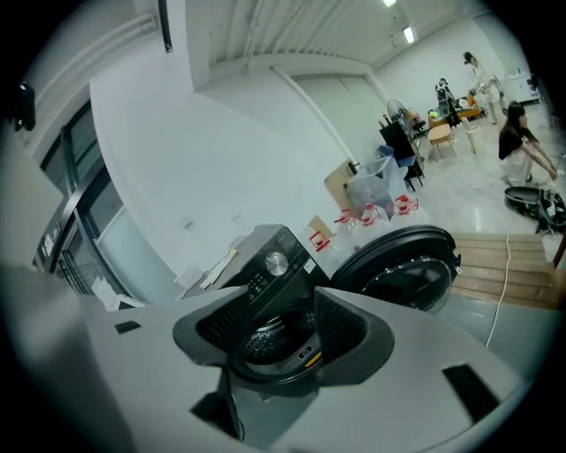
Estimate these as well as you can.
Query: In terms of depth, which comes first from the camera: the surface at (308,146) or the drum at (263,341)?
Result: the drum at (263,341)
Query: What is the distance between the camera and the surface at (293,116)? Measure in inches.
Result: ~52.4in
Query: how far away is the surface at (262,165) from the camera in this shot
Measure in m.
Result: ~1.198m
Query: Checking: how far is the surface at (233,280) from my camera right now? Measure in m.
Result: ~0.338m
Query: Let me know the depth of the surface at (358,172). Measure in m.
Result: ~1.531m
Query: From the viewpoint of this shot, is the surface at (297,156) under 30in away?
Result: no
